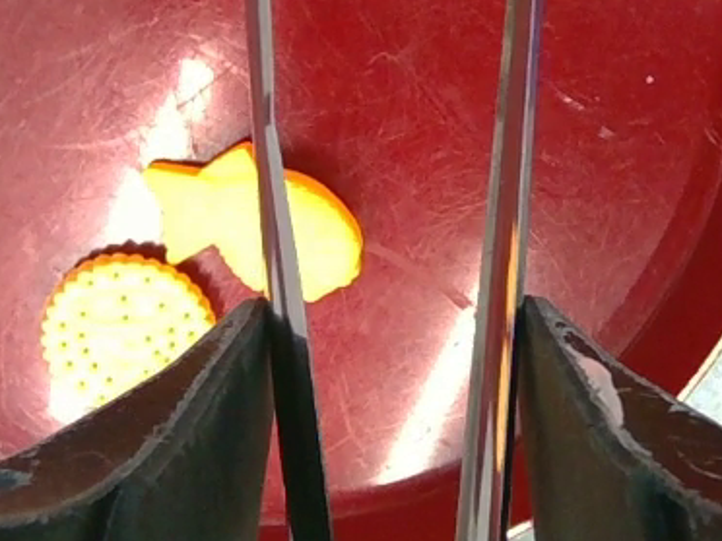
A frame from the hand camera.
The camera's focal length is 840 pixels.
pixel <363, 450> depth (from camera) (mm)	270
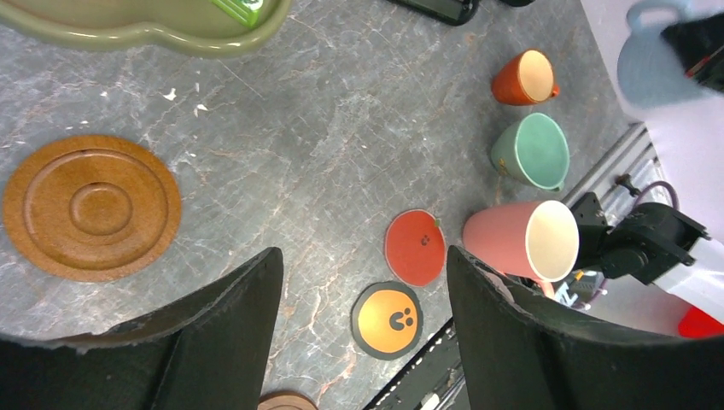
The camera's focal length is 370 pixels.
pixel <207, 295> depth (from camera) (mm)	93
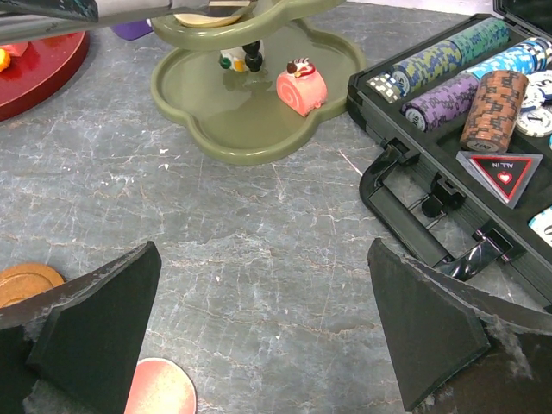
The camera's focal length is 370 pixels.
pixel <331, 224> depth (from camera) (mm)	377
